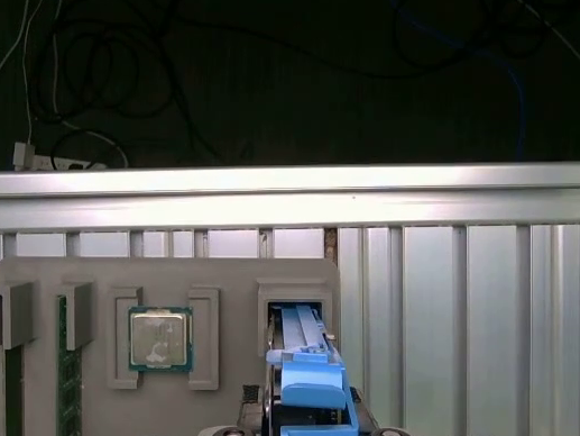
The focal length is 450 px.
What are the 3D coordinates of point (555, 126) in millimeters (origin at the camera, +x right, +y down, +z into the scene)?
(668, -229, 1137)

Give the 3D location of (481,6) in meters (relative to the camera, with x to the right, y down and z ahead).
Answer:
(0.475, -0.524, 1.125)

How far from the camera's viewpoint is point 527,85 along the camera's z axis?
1132 millimetres

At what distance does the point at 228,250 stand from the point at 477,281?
0.156 metres

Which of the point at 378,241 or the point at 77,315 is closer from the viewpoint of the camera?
the point at 77,315

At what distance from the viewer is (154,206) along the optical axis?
27.2 centimetres

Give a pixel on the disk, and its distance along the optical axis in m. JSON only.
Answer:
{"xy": [309, 390], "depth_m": 0.123}

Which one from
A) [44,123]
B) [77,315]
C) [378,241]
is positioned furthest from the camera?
[44,123]

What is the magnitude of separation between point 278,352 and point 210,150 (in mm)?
998

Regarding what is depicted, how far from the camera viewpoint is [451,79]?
3.693ft

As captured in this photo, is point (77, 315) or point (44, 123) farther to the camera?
point (44, 123)

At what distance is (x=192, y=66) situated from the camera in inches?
43.55

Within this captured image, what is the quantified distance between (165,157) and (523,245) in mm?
955

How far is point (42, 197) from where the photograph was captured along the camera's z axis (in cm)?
26.9

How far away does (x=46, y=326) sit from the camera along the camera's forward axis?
0.259 metres

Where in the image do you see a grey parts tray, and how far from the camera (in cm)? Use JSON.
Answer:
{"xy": [231, 279], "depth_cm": 26.5}

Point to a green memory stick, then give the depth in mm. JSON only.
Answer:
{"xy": [63, 385], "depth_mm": 237}

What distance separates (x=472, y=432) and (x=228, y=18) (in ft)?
3.530

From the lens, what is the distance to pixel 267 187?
0.274 m

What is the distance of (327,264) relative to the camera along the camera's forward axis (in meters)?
0.270

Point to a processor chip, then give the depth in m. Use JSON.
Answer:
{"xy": [159, 339], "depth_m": 0.250}
